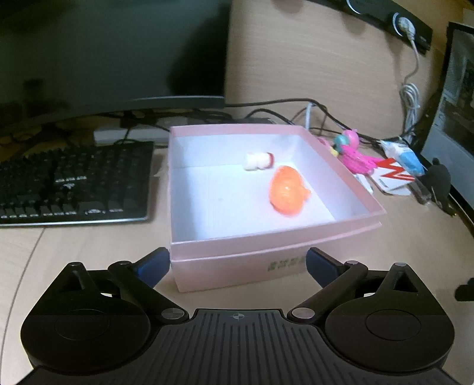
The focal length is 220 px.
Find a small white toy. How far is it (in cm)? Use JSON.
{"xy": [259, 160], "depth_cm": 31.7}
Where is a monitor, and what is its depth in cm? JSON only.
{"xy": [112, 53], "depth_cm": 22.0}
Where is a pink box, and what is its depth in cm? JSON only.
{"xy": [275, 237], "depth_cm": 15.4}
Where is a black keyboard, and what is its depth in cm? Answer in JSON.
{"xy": [71, 183], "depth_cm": 22.4}
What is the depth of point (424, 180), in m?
0.334
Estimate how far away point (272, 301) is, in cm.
17.8
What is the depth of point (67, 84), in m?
0.226
